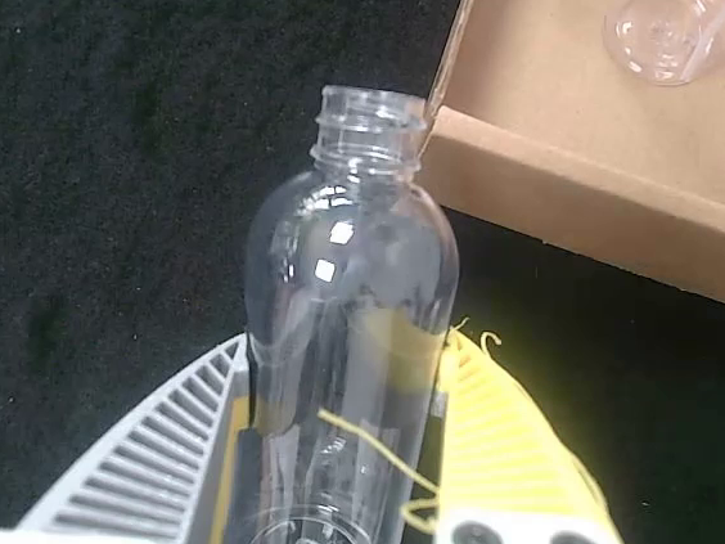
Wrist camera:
Query: I'd like the distance from the camera to the spot at (599, 391). Use cm.
Result: 19.0
Query: What's the depth of the spot at (55, 349) in this frame (cm)?
Result: 17.8
Query: Report the depth value at the spot at (602, 135). Use cm.
Result: 20.8
Query: Is the spot at (629, 533) in front of the spot at (477, 39), as seen from the camera? Yes or no?
Result: yes
